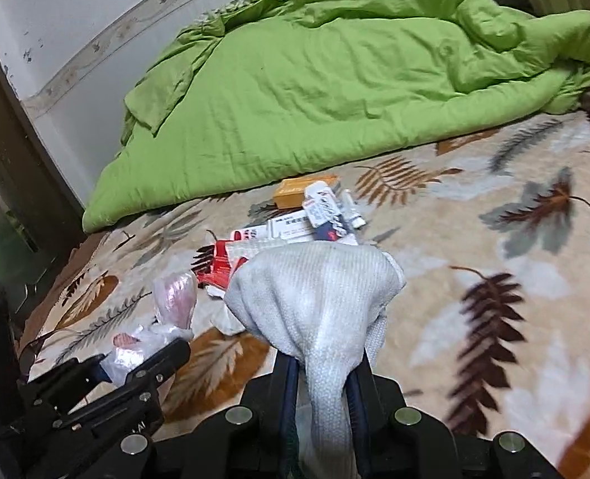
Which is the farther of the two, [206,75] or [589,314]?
[206,75]

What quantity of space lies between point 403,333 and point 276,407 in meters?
0.216

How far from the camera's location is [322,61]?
636 millimetres

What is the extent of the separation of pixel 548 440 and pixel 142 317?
0.468 meters

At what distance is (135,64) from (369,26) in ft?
2.465

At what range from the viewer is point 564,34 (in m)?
0.368

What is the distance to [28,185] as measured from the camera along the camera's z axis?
3.178 ft

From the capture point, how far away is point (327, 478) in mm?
93

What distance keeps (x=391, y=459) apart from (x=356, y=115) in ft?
2.002

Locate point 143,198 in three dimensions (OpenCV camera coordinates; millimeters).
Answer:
(-338, -94, 708)

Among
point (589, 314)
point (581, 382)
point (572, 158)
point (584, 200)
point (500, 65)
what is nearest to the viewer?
point (581, 382)

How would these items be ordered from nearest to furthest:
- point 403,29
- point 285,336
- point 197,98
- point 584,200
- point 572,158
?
1. point 285,336
2. point 584,200
3. point 572,158
4. point 403,29
5. point 197,98

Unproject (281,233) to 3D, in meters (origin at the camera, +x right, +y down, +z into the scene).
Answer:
(-0.017, -0.007, 0.429)

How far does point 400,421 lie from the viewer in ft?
0.228

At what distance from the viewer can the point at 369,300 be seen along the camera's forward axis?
11.2 centimetres

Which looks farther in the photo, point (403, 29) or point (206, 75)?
point (206, 75)

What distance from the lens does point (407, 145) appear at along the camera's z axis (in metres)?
0.539

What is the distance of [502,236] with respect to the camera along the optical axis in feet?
1.018

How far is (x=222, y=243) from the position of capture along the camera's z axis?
45.4cm

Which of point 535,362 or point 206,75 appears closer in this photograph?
point 535,362

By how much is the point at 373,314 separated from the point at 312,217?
280 mm

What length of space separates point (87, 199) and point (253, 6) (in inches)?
37.68

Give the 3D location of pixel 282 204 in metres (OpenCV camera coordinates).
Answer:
(-0.020, -0.055, 0.538)
